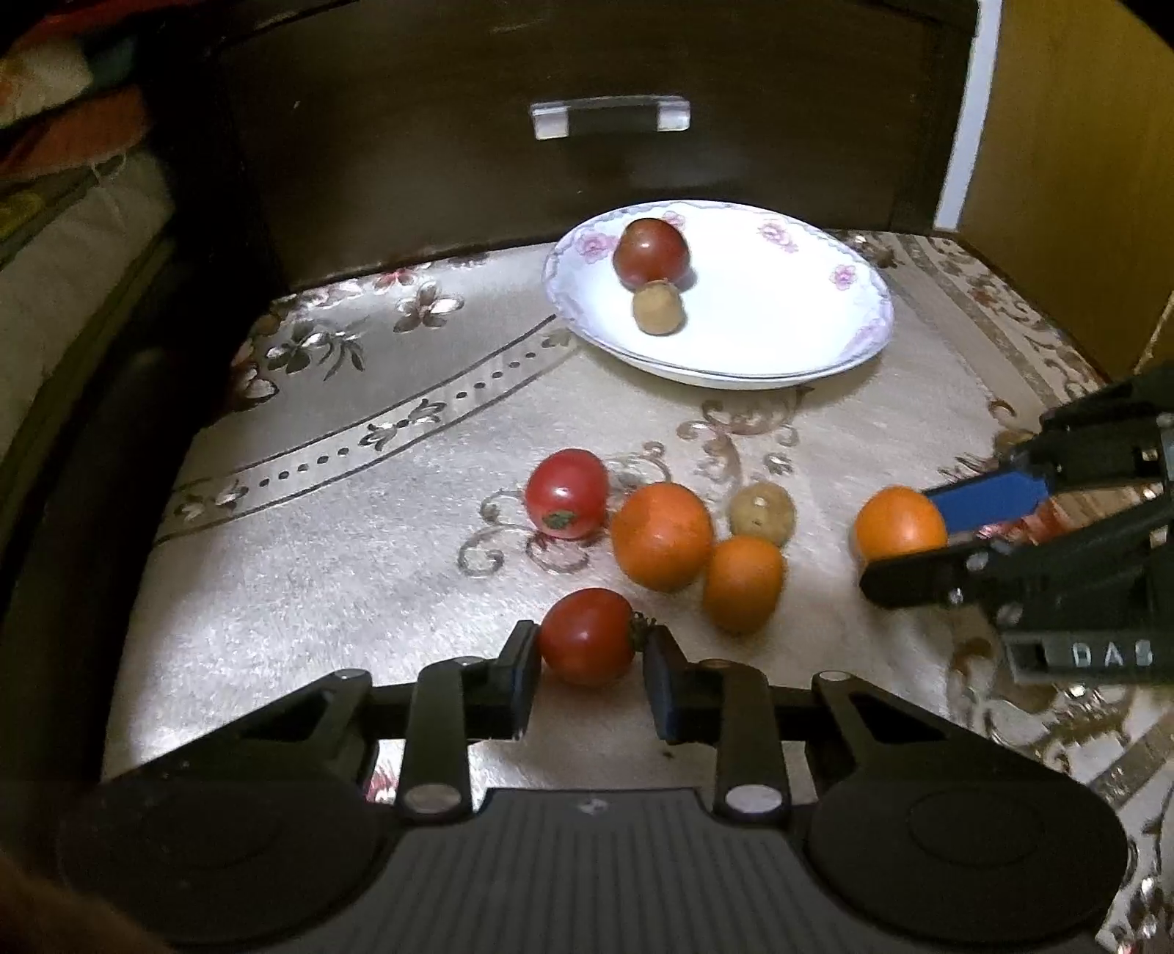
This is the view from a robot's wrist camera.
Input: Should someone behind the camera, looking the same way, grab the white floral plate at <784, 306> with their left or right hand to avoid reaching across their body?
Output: right
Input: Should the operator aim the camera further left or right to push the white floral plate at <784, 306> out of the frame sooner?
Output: left
